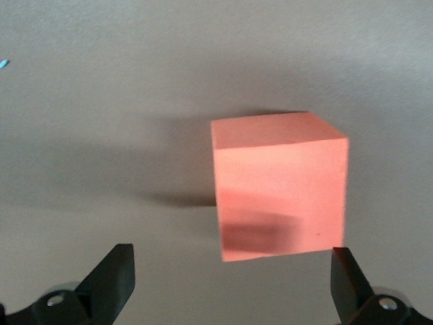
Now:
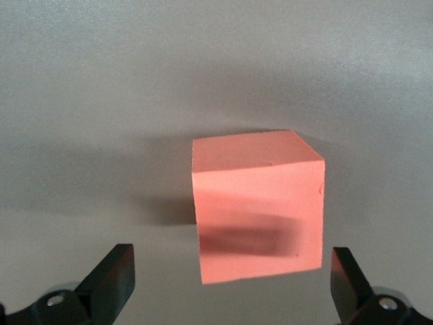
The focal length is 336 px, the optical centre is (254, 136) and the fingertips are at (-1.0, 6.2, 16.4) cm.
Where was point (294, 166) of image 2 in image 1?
[316, 144]
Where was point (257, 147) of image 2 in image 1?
[277, 126]
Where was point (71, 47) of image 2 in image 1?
[85, 36]
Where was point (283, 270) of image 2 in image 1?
[305, 249]
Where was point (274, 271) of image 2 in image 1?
[295, 250]
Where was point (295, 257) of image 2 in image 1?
[316, 236]
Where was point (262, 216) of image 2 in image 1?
[283, 194]
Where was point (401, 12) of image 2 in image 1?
out of view
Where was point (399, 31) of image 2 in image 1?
[419, 12]
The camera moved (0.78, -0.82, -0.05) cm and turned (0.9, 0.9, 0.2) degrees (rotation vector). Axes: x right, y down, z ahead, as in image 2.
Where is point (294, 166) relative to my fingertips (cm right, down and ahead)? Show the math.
Match in image 1: (316, 144)
Lens distortion: small
With the camera's turn undone = (316, 144) rotated by (-0.9, -0.9, -0.2) degrees = (311, 149)
Disparity in x = 311 - 294 = 17 px
Pixels from centre = 311 - 254 = 57 px
Depth = (focal length * move right - pixels from centre * move ahead) / disparity = (336 * 0.78 - 57 * (-0.05)) / 17 = (262.08 - (-2.85)) / 17 = 264.93 / 17 = 15.6 cm
Right of the camera = (x - centre x) * depth / focal length = (294 - 254) * 15.6 / 336 = 1.9 cm
Down from the camera = (y - centre y) * depth / focal length = (166 - 136) * 15.6 / 336 = 1.4 cm
From the fingertips = (right, down, depth) - fingertips = (1.9, 1.4, 15.6) - (-1.0, 6.2, 16.4) = (2.9, -4.8, -0.8) cm
Between the fingers? no
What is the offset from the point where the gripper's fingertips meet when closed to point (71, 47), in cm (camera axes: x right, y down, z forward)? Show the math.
Match in image 1: (85, 36)
Lens distortion: small
With the camera's turn undone = (85, 36) rotated by (-0.9, -0.9, -0.2) degrees = (79, 42)
Disparity in x = 79 - 71 = 8 px, too small to triangulate
Depth by eye ≈ 18.1 cm
Right of the camera = (x - centre x) * depth / focal length = (71 - 254) * 18.1 / 336 = -9.9 cm
Down from the camera = (y - centre y) * depth / focal length = (47 - 136) * 18.1 / 336 = -4.8 cm
From the fingertips = (right, down, depth) - fingertips = (-9.9, -4.8, 18.1) - (-1.0, 6.2, 16.4) = (-8.9, -11.0, 1.7) cm
Between the fingers? no
